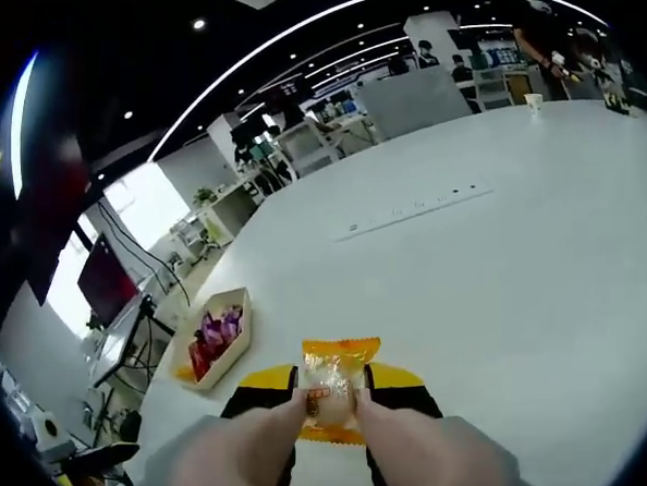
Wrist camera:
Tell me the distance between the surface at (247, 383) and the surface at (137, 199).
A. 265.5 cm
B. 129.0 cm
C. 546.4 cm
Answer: C
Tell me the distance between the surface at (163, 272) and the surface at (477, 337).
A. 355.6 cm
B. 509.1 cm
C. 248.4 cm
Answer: B
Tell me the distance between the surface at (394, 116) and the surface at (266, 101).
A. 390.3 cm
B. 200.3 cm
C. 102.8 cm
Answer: B
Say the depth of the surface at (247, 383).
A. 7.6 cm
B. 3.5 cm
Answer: A
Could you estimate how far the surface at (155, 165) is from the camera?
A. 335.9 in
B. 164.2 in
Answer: B
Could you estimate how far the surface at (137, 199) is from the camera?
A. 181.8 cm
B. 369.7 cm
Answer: B
